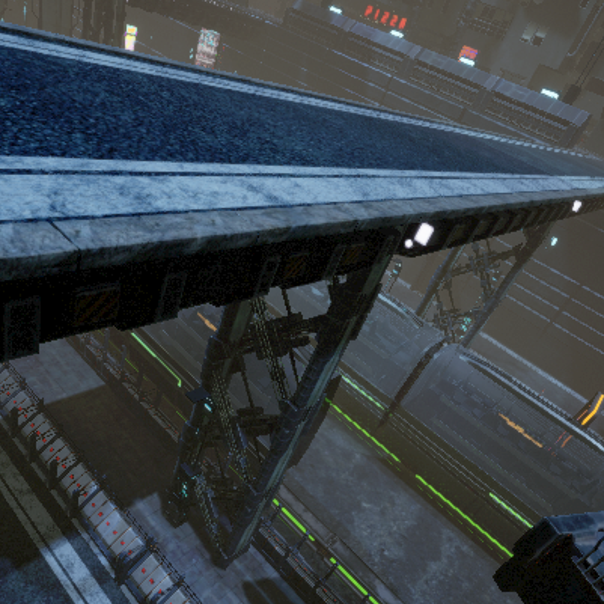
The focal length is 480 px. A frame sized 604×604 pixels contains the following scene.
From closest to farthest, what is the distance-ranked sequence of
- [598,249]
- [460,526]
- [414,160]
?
[414,160], [460,526], [598,249]

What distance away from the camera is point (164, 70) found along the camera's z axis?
7.01 meters

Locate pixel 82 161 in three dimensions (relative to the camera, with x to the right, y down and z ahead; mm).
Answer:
(-1441, -890, 3214)

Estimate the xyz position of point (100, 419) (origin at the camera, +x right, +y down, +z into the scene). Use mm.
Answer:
(-7211, 4241, 16438)

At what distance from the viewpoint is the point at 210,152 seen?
4395 mm

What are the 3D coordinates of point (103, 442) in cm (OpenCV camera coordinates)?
(-680, 483, 1566)

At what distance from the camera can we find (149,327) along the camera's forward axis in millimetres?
19552

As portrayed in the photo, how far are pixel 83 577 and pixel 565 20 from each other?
4782 centimetres

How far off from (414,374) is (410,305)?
49.4 feet

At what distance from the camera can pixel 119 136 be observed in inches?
154

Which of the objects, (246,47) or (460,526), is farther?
(246,47)

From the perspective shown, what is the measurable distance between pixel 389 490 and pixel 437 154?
15146 mm

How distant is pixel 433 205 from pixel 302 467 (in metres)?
15.9

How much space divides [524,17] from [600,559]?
46556 mm

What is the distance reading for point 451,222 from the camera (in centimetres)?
942

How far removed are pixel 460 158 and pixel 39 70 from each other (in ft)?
24.7

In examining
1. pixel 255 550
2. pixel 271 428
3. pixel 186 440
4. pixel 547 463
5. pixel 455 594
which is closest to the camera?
pixel 271 428

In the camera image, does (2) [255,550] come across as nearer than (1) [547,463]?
Yes

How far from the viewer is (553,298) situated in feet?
105

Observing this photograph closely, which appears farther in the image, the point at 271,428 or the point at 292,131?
the point at 271,428

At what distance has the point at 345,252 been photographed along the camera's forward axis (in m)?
6.86

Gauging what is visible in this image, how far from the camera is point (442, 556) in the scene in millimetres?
17883

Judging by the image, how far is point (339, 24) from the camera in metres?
38.7
